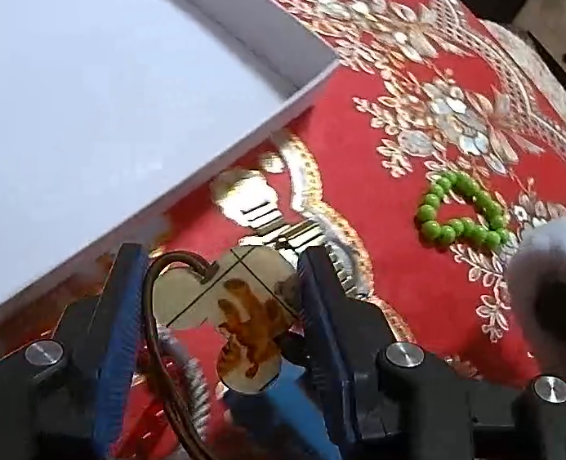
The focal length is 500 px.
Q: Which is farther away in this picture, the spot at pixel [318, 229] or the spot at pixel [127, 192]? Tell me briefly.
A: Looks like the spot at pixel [318, 229].
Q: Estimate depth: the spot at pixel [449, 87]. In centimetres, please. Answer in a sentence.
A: The spot at pixel [449, 87] sits about 34.5 centimeters away.
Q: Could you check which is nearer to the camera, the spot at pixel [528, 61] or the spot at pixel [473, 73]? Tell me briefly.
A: Closer: the spot at pixel [473, 73]
